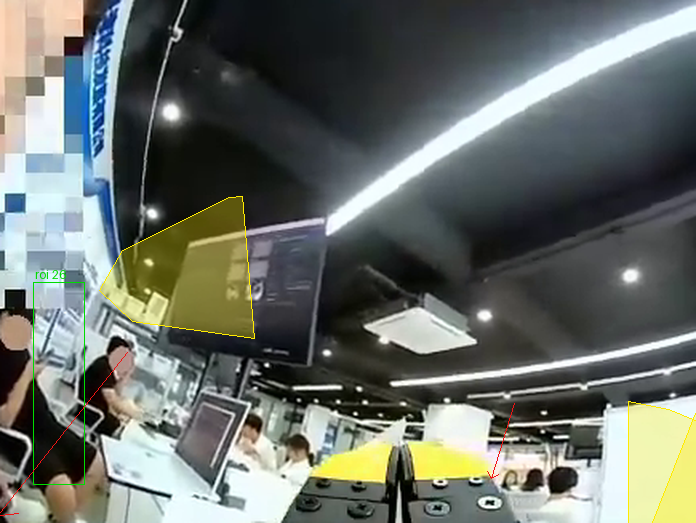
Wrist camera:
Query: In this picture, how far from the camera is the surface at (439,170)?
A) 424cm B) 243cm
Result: B) 243cm
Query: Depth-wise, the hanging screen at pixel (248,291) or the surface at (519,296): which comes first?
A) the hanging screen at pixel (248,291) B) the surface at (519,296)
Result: A) the hanging screen at pixel (248,291)
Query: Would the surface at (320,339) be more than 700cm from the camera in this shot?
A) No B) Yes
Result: A) No
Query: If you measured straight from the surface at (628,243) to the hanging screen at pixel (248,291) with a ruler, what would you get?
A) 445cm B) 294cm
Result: B) 294cm
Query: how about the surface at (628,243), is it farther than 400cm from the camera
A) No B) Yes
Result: A) No
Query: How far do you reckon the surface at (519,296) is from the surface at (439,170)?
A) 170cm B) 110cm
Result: A) 170cm
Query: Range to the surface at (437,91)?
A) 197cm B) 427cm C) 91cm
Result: A) 197cm
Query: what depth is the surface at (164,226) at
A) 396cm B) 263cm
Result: A) 396cm
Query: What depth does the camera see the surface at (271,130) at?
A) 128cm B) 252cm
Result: B) 252cm
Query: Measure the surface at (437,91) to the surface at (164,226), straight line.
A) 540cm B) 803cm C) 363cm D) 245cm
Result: C) 363cm
